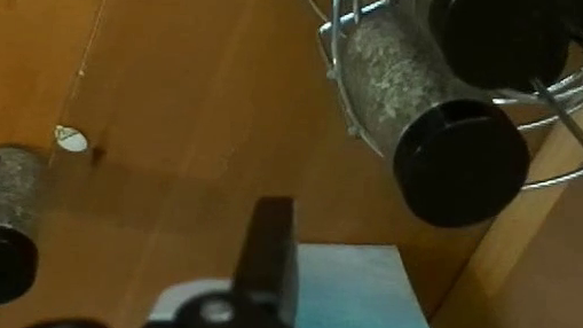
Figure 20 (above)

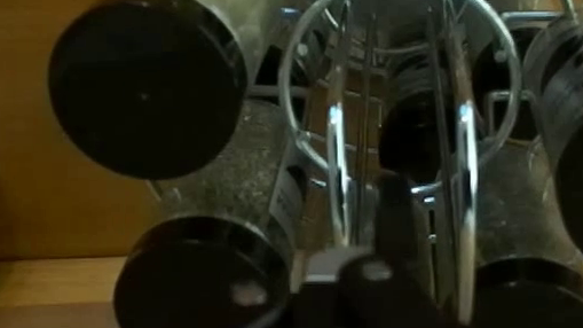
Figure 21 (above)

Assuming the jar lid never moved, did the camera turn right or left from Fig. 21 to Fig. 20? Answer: left
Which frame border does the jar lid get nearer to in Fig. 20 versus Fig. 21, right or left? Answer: right
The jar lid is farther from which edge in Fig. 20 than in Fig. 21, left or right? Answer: left
